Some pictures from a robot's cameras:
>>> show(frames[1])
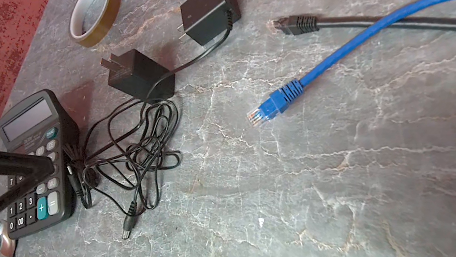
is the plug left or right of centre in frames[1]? Left.
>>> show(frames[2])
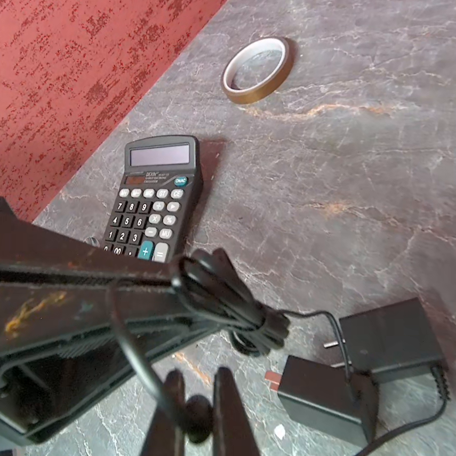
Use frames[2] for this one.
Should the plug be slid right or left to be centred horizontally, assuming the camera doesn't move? Left.
